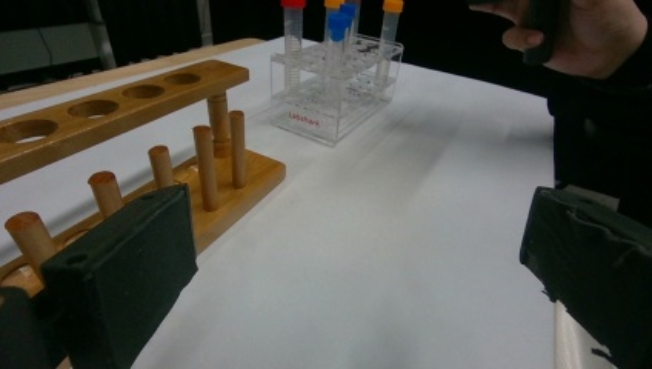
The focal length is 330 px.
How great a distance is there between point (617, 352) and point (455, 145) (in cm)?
31.7

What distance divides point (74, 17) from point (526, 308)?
2.380 metres

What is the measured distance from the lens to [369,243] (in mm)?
229

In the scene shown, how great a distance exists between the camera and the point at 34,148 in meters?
0.136

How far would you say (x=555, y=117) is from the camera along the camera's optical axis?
0.433m

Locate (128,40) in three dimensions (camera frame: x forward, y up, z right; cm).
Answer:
(210.6, 91.8, -125.6)

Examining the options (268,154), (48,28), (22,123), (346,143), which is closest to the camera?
(22,123)

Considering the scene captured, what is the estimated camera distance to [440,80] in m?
0.536

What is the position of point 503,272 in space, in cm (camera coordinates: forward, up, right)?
(21.8, -5.8, 11.6)

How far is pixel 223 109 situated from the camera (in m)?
0.248

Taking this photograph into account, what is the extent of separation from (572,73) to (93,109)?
406mm

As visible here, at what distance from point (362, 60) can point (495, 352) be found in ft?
0.926

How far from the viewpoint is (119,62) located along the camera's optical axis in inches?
83.09

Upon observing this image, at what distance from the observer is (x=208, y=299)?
0.184m

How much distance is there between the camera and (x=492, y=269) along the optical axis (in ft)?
0.720

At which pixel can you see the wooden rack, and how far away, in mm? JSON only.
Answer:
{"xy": [265, 172], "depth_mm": 260}

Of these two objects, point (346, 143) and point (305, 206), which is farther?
point (346, 143)
